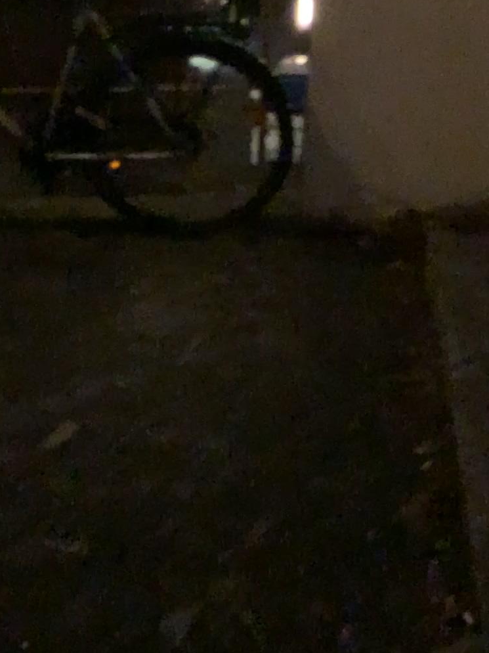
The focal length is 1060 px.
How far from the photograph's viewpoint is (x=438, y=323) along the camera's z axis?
296cm

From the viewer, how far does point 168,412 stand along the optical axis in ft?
8.70

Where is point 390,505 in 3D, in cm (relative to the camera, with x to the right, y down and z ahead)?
(31, 38, 234)

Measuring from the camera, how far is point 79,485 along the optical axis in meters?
2.39

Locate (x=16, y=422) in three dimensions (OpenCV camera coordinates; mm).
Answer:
(-557, 231, 2589)

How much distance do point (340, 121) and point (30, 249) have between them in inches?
42.7

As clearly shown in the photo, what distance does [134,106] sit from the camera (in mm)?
3352

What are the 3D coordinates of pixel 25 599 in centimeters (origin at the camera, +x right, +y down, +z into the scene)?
(-42, 52, 209)

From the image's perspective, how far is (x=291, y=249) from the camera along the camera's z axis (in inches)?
136

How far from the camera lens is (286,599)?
2114 millimetres

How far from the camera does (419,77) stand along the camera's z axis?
326 centimetres

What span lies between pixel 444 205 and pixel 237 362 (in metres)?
1.02

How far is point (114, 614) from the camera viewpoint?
2073 mm

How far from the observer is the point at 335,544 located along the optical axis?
88.2 inches
